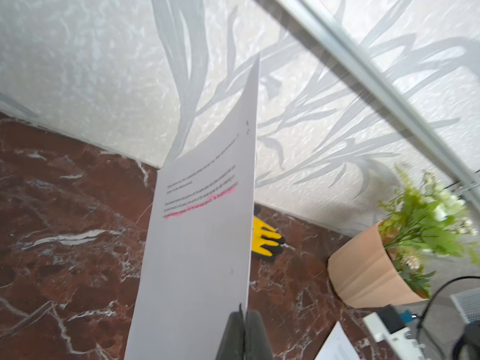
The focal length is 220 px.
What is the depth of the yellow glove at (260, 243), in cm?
57.8
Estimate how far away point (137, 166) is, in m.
0.48
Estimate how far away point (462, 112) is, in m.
0.51
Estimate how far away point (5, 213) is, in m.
0.31
